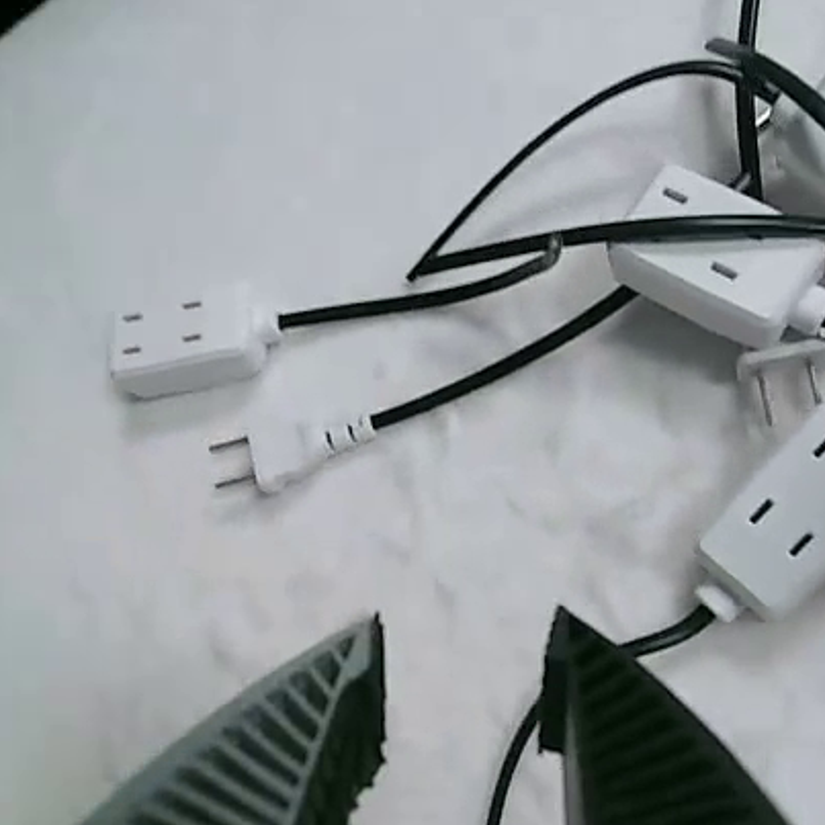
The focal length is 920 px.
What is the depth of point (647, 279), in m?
0.246
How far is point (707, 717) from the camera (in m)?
0.232
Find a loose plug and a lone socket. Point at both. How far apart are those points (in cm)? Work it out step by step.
Loose plug: pixel (277, 455), depth: about 28.5 cm
Lone socket: pixel (195, 342), depth: about 29.4 cm
Difference across the image: about 4.5 cm
Depth difference = 29.4 - 28.5 = 0.9 cm
Total distance = sqrt(difference across the image^2 + depth difference^2) = sqrt(4.5^2 + 0.9^2) = 4.6 cm
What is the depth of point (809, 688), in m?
0.225
